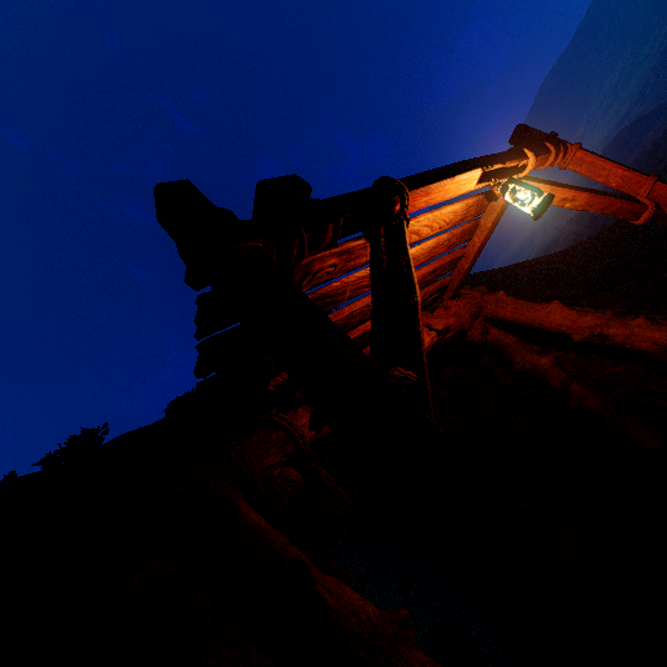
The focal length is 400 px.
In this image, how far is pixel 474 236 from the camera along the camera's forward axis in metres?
5.31

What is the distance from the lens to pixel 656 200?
4.43m

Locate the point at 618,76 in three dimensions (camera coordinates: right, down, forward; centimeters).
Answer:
(4724, -4271, 6578)

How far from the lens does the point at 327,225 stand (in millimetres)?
2129

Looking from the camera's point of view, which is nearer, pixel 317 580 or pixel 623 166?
pixel 317 580

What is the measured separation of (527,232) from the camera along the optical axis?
7098cm

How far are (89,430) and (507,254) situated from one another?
83234 mm

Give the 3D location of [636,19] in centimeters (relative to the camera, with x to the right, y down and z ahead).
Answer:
(4986, -5192, 6505)

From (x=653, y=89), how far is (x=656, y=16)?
21996 millimetres

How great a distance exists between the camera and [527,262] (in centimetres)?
925

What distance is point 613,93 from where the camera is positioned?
65.8 metres

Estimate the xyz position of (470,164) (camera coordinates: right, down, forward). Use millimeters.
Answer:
(1122, -1400, 3258)

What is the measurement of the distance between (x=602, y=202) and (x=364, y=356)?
13.8 feet

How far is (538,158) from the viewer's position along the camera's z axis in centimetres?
412

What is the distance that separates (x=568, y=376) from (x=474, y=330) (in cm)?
142

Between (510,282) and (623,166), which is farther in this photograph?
(510,282)

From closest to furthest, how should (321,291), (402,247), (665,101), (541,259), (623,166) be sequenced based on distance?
(402,247) → (321,291) → (623,166) → (541,259) → (665,101)

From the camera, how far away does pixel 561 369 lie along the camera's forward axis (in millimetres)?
5794

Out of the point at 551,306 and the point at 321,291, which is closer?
the point at 321,291

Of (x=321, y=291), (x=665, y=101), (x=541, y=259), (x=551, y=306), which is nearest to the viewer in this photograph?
(x=321, y=291)

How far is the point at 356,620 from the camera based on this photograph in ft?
7.49

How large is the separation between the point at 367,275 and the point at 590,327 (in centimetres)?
336

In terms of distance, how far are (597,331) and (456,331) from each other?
65.4 inches
